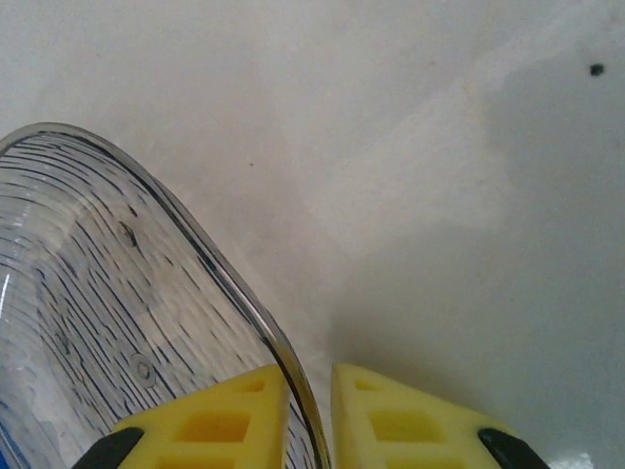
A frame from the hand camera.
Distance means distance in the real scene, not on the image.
A straight line from the spot at pixel [54, 16] to the spot at pixel [221, 54] would be 65 millimetres long.
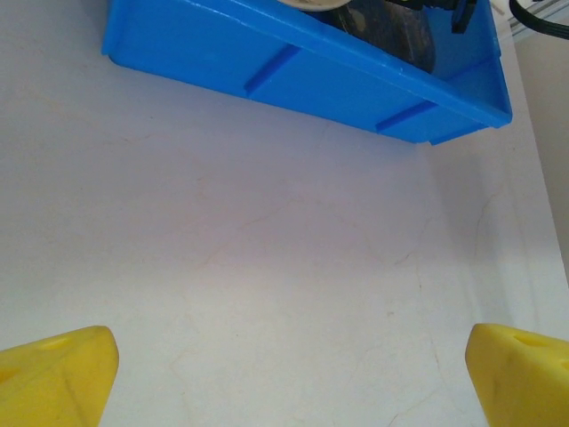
A straight line from the spot at pixel [316, 304] to the spot at pixel [295, 364] would be 46 millimetres long.
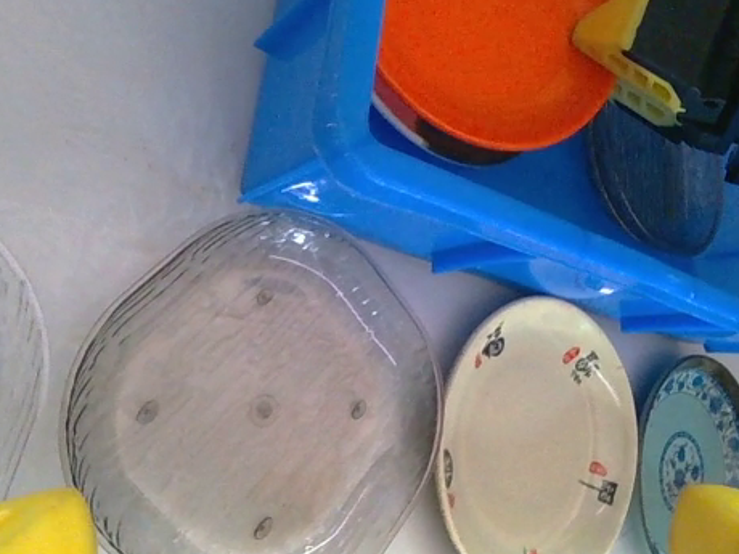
A straight line from the spot at pixel [251, 185] to the spot at pixel [150, 460] would be 106 millimetres long.
